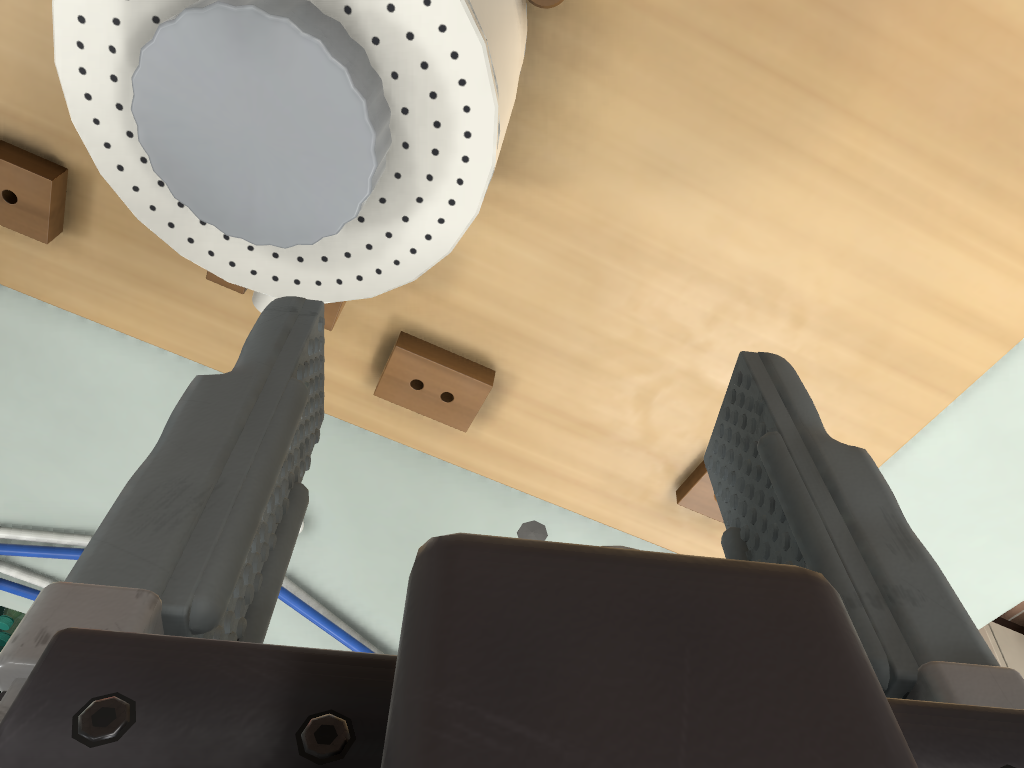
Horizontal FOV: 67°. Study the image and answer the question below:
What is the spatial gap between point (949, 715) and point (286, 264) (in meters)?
0.197

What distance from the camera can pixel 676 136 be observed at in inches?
12.02

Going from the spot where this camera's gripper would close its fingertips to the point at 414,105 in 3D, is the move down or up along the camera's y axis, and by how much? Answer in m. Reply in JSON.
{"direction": "up", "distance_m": 0.069}

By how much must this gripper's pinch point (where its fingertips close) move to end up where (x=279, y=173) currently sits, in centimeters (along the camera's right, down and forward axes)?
(-6.0, -5.2, 3.3)

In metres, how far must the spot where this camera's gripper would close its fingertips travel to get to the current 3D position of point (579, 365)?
0.223

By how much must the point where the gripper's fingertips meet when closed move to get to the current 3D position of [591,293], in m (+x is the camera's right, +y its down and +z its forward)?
(0.033, -0.041, 0.195)

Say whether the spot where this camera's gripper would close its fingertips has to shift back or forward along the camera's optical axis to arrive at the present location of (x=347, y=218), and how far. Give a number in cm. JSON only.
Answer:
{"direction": "forward", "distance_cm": 3.9}

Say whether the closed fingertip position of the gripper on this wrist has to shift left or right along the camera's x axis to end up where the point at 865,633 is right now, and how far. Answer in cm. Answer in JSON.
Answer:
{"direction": "right", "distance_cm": 4.1}

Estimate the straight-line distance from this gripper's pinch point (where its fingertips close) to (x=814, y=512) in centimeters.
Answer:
6.3

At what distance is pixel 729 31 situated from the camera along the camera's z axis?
11.02 inches

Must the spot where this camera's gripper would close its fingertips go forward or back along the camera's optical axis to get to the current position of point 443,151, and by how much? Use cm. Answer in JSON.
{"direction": "forward", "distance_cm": 4.2}

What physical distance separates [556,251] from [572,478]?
139mm

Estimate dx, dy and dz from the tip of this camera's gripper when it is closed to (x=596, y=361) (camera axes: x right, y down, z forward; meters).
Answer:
(0.038, -0.011, 0.218)

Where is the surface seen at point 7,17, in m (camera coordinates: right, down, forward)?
(-0.196, -0.142, 0.303)

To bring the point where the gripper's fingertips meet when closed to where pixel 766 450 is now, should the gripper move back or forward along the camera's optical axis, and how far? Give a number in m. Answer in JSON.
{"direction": "back", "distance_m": 0.030}

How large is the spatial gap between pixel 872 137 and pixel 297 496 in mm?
265

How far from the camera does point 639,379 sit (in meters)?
0.380

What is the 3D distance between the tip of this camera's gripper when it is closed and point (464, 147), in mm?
74

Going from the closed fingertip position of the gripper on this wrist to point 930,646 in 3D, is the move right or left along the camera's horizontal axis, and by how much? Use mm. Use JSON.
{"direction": "right", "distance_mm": 47}

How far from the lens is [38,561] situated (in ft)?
1.828
